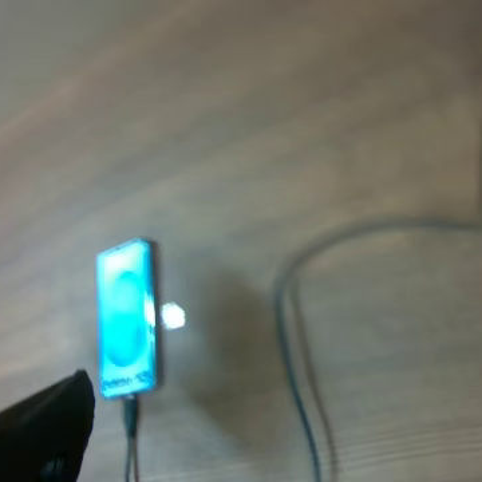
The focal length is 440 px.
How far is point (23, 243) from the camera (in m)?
0.54
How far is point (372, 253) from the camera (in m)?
0.33
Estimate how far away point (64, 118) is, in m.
0.57
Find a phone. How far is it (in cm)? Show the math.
Pixel: (125, 263)
Edges: (125, 243), (129, 394)
Apparent size = √((129 − 125)² + (394 − 243)²) = 151 px
Real size ≈ 14.8 cm
Distance from the camera = focal length × real size / apparent size = 440 × 14.8 / 151 = 43.1 cm
